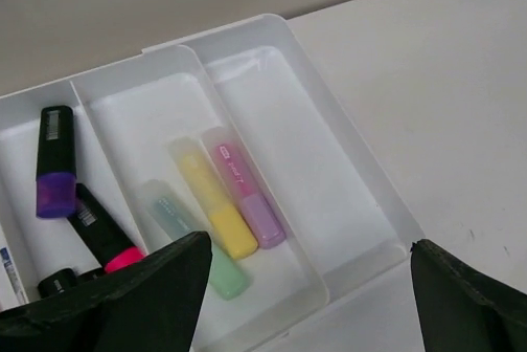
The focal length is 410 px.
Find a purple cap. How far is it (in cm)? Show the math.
Pixel: (56, 188)
Edges: (56, 172), (56, 217)
Size in the image = 217 - 172 = 45 px
Real size ≈ 3.5 cm
Depth = focal length * real size / size in the image = 410 * 3.5 / 45 = 31.9 cm
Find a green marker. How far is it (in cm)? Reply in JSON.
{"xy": [228, 280], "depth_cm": 31.6}
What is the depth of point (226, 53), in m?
0.400
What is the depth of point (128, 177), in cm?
34.0
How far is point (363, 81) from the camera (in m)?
0.438
